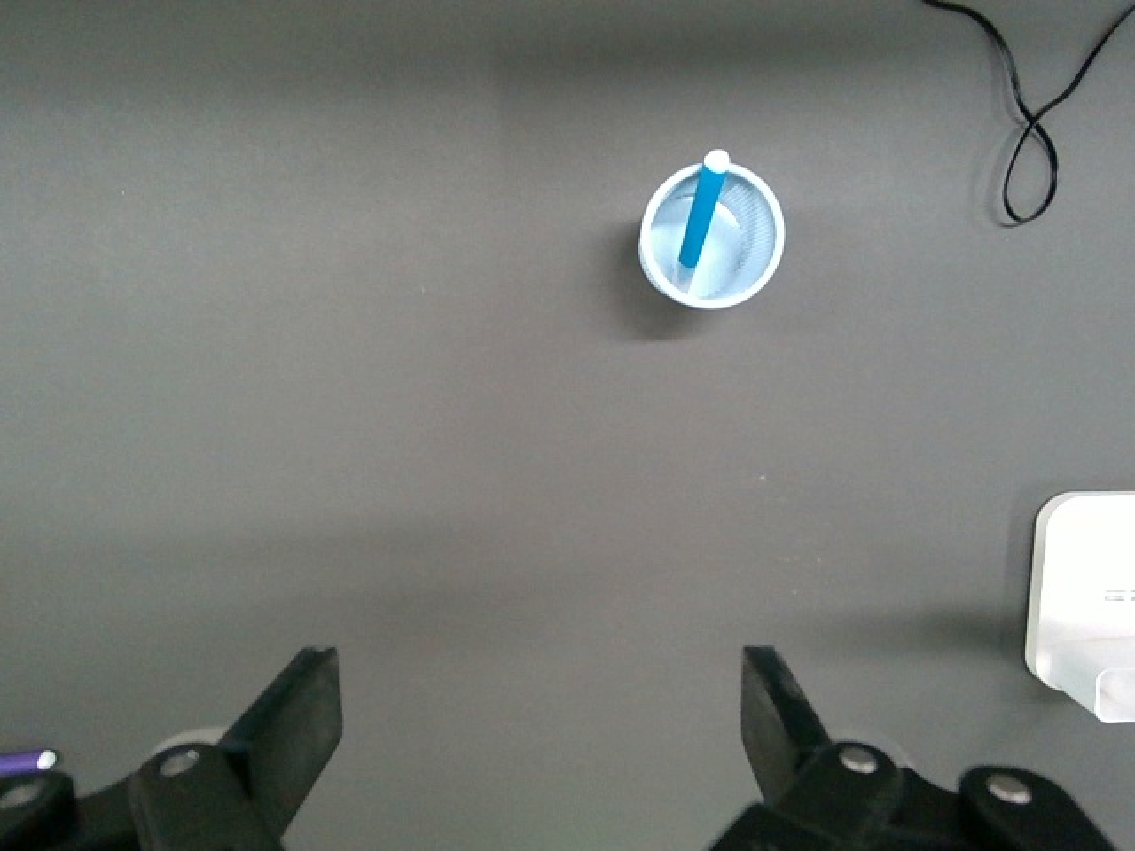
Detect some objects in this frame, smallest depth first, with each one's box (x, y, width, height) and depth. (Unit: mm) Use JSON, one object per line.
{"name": "blue marker", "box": [679, 149, 52, 128], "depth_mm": 402}
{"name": "black cable", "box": [922, 0, 213, 227], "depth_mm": 500}
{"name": "white mesh cup", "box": [638, 163, 148, 147], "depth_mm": 508}

